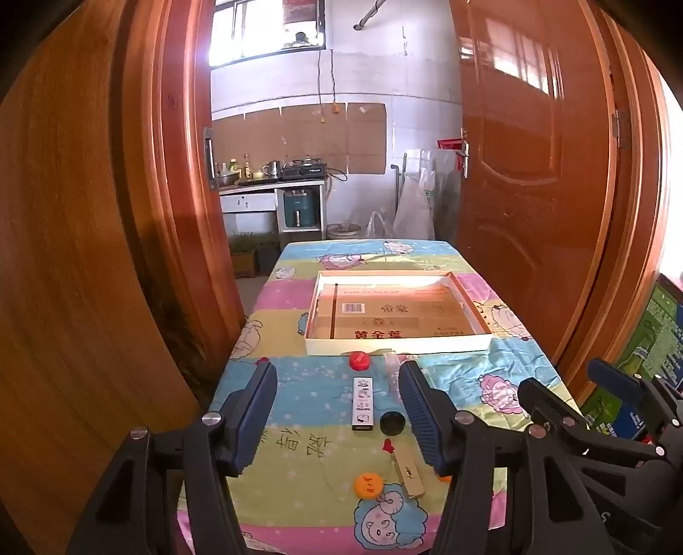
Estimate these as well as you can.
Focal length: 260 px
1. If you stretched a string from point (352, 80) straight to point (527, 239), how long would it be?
~198.2 cm
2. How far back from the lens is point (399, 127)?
~186.7 cm
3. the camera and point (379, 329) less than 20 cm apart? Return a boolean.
False
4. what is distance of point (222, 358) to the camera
~38.2 cm
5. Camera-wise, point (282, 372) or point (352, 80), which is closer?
Point (282, 372)
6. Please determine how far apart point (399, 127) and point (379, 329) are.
~213.3 cm
